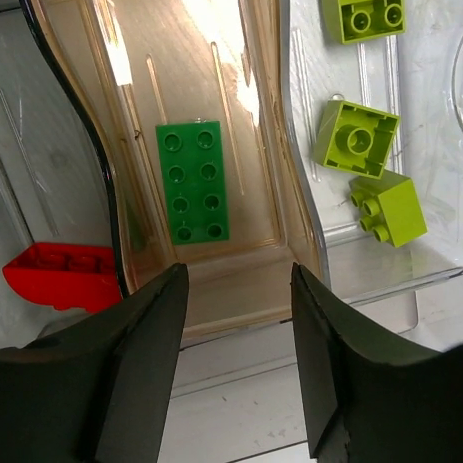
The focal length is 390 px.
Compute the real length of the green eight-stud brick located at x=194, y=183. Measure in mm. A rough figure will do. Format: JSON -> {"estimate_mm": 62}
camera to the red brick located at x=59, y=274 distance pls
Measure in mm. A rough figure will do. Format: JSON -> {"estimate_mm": 186}
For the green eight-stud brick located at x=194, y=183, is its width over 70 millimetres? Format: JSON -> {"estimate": false}
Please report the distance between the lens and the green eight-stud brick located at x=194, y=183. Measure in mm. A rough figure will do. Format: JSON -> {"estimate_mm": 201}
